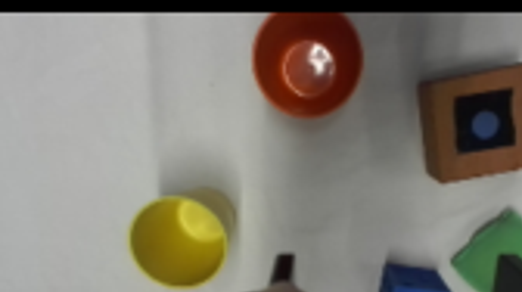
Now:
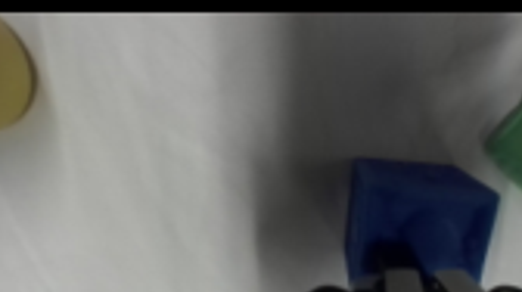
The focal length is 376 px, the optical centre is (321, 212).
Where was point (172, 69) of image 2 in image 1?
[302, 220]
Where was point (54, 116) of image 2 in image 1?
[242, 238]
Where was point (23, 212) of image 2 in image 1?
[217, 281]
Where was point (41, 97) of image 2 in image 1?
[238, 229]
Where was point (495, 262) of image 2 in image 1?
out of view
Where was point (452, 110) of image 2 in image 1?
[435, 244]
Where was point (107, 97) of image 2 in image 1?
[269, 231]
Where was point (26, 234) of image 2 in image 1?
out of view
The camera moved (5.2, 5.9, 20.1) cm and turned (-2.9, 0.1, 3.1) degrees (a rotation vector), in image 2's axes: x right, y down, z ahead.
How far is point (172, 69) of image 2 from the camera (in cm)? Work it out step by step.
Match in image 1: (302, 220)
Lens distortion: small
With the camera's turn undone = (302, 220) rotated by (2.9, -0.1, -3.1) degrees = (301, 202)
Disparity in y = 202 − 69 = 133 px
Pixels from centre = 202 − 212 = -10 px
Depth = (focal length × move down − pixels from centre × move ahead) ÷ disparity = (376 × 5.9 − (-10) × 20.1) ÷ 133 = (2218.4 − (-201)) ÷ 133 = 2419.4 ÷ 133 = 18.2 cm
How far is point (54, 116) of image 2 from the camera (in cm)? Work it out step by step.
Match in image 1: (242, 238)
Lens distortion: small
With the camera's turn undone = (242, 238) rotated by (2.9, -0.1, -3.1) degrees = (243, 223)
Disparity in x = 243 − 54 = 189 px
Pixels from centre = 243 − 321 = -78 px
Depth = (focal length × move right − pixels from centre × move ahead) ÷ disparity = (376 × 5.2 − (-78) × 20.1) ÷ 189 = (1955.2 − (-1567.8)) ÷ 189 = 3523 ÷ 189 = 18.6 cm
